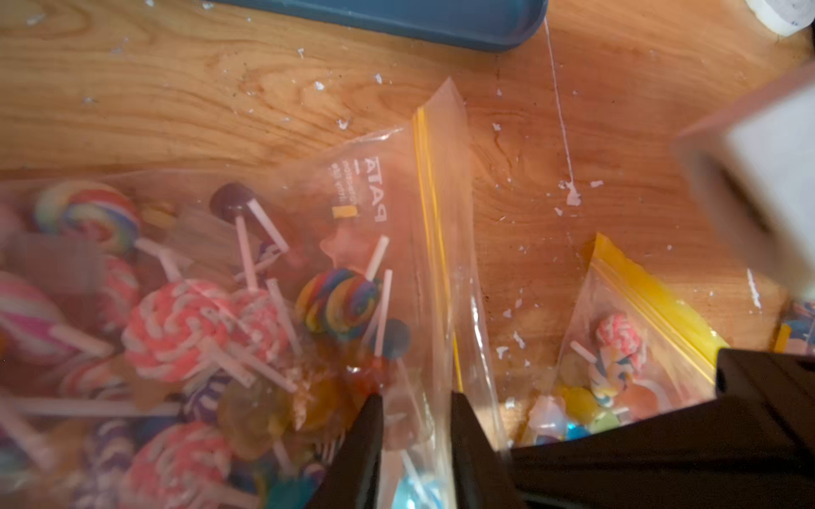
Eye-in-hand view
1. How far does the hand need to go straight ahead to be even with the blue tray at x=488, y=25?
12.3 centimetres
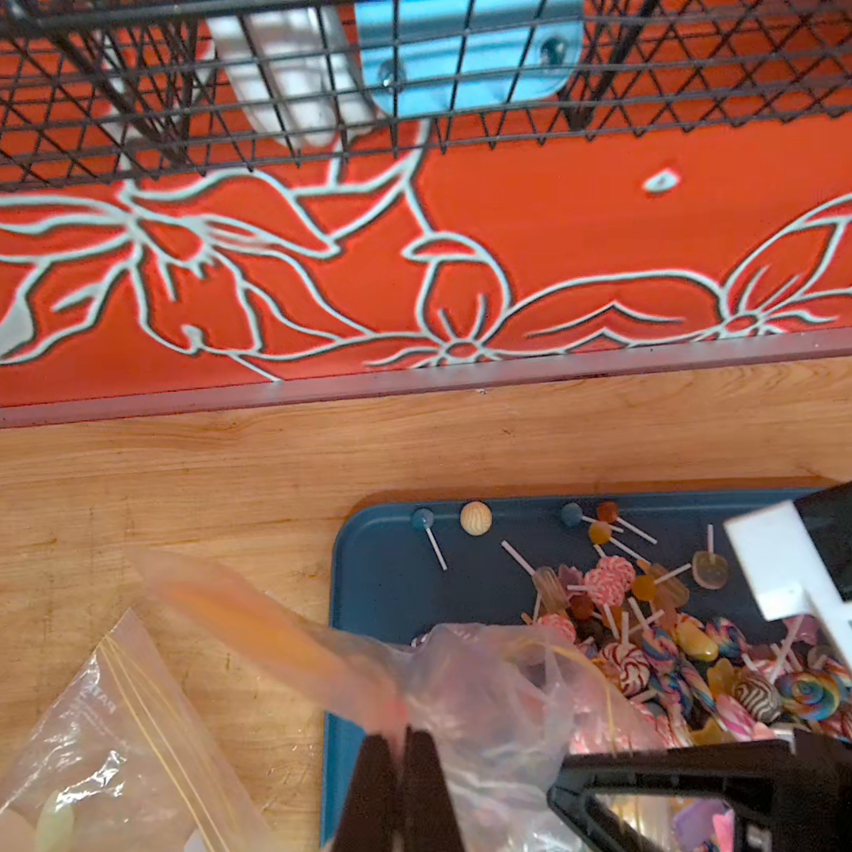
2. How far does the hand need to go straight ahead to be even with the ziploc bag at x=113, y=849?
11.3 centimetres
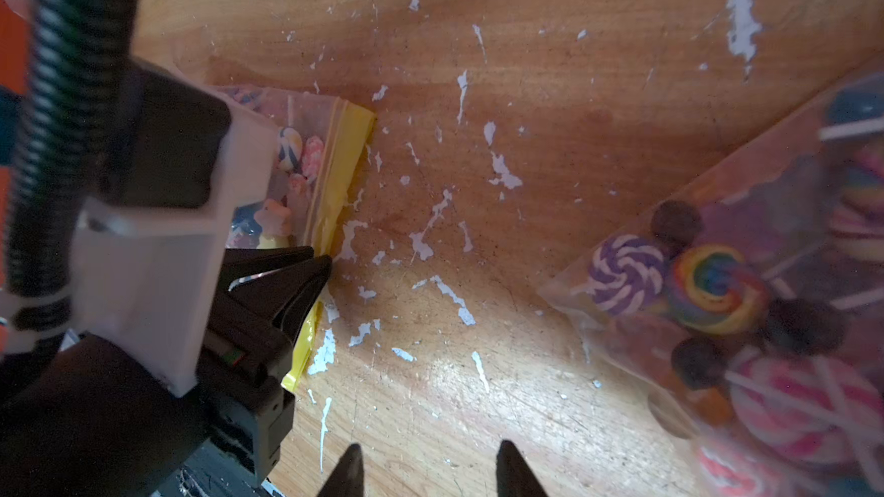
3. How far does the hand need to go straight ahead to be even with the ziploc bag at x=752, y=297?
2.1 centimetres
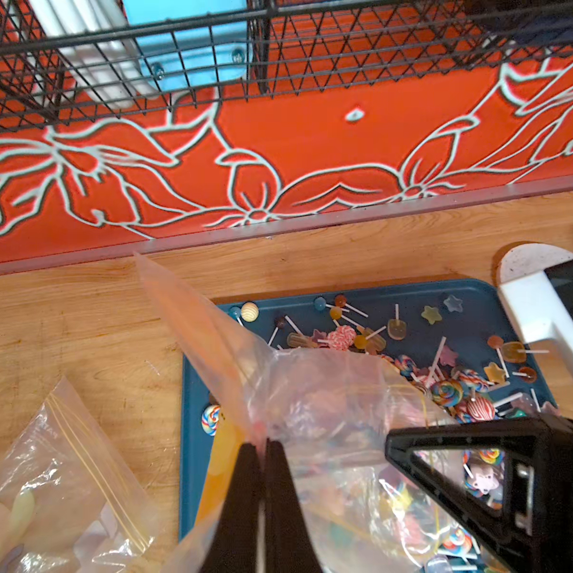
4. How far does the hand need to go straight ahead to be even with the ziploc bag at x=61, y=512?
11.8 centimetres
